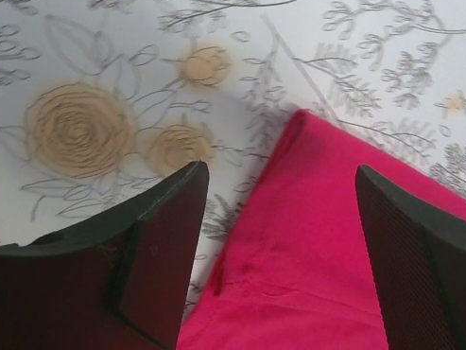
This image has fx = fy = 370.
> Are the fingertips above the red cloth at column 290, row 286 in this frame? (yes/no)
yes
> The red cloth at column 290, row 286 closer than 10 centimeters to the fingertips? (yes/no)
yes
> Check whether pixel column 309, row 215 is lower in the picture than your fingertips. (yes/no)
yes
